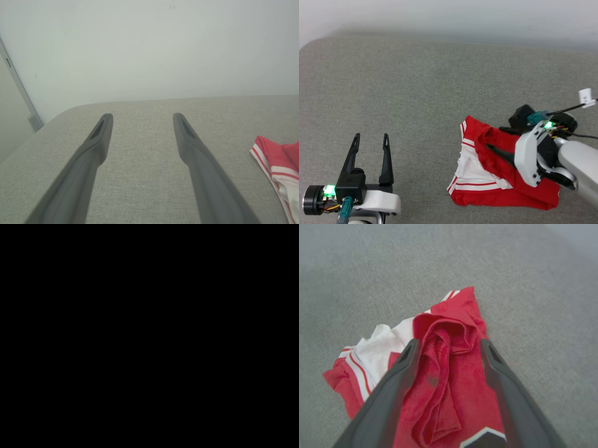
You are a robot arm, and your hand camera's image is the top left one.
Depth check: which is nearer the camera, point [284, 195] or point [28, 148]?
point [284, 195]
Estimate how far from the lens point [48, 162] is. [mm] A rough figure will do.
289 millimetres
From the camera's point of view, is point [207, 180] more than 30 millimetres away?
yep
What distance is point [3, 108] from the camera at? [mm] A rough figure will do.
656 millimetres
Is the gap between the camera and point [258, 151] smaller than 100 millimetres?
nope
How far is point [157, 72] from where the picture was taken? [mm] A rough figure will do.
593 millimetres
Length of the straight line joining point [3, 108] and point [48, 162]? [mm] A rough figure will do.
602 millimetres
